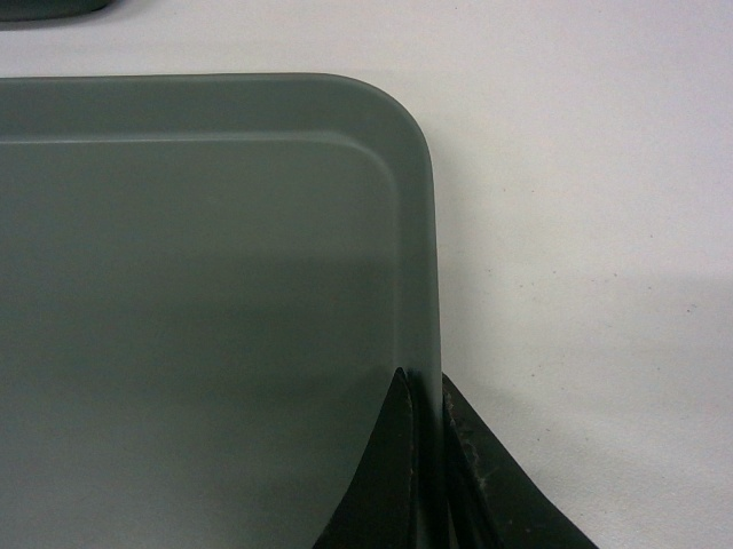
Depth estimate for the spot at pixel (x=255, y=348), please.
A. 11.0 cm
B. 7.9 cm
A
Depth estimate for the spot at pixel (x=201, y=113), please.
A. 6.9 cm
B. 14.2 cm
B
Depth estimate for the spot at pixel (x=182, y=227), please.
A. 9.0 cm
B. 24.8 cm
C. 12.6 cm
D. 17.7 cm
C
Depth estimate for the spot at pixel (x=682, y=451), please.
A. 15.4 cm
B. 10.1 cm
B
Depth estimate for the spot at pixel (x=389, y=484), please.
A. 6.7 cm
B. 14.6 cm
A
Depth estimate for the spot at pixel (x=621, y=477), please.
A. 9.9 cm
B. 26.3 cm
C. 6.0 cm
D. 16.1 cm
A
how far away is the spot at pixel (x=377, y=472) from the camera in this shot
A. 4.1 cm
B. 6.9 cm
B
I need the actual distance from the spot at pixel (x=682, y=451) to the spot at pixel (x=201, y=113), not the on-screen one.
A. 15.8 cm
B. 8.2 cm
A
